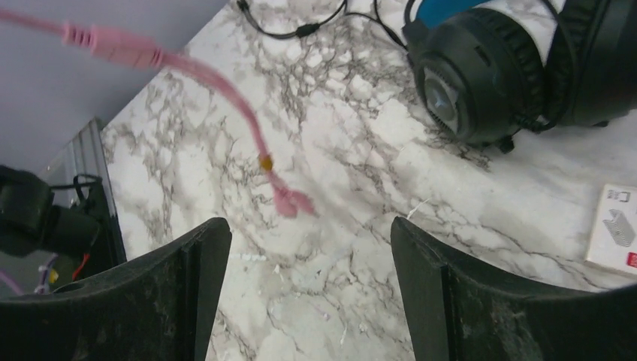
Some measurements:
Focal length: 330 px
Input: What forward distance along the gripper's axis separates the fingertips from the black headphones at pixel (490, 88)?
Output: 9.7 cm
Input: how far the small white box at pixel (611, 253) from gripper fingers
Output: 19.2 cm
Input: For the black headphones at pixel (490, 88), what's the left/right correction for the gripper?
Output: right: 11.4 cm
